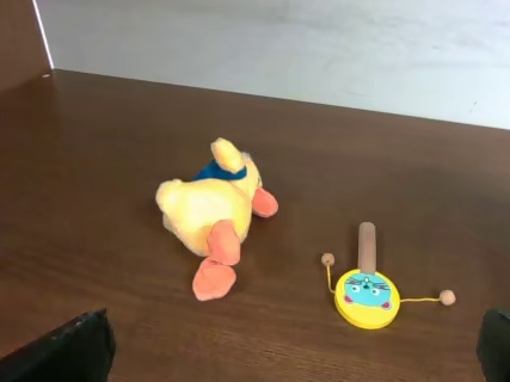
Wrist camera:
> which way to nudge the arm for the toy near (208, 204), left or right
Tell me briefly.
My answer: left.
> Going 30 cm along the direction the fingers point: short of the toy near (208, 204) still? (Y/N)
N.
